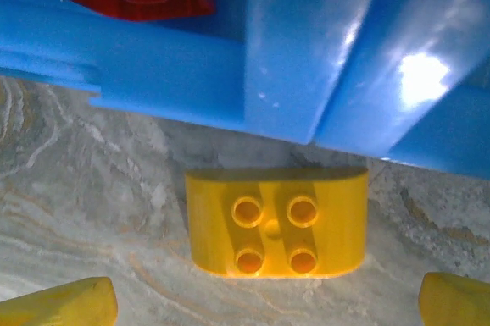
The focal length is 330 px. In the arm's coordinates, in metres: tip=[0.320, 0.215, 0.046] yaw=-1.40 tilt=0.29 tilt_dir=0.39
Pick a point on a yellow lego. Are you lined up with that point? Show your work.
Yellow lego: pixel (270, 223)
Going straight down, the gripper lands at: (270, 274)
Gap right in the picture ~ 0.000 m
Gap up in the picture ~ 0.017 m
Picture right, in the arm's axes = (cos(yaw), sin(yaw)) = (cos(-1.40), sin(-1.40)) = (0.170, -0.985)
Picture up, in the arm's axes = (-sin(yaw), cos(yaw)) = (0.985, 0.170)
Move = gap right * picture right + gap up * picture up = 0.000 * (0.170, -0.985) + 0.017 * (0.985, 0.170) = (0.017, 0.003) m
Goal = tip + move = (0.320, 0.215) + (0.017, 0.003) = (0.337, 0.218) m
Distance to move = sqrt(0.017**2 + 0.003**2) = 0.017 m
Lined up (within 0.02 m)? 0.017 < 0.02, so yes
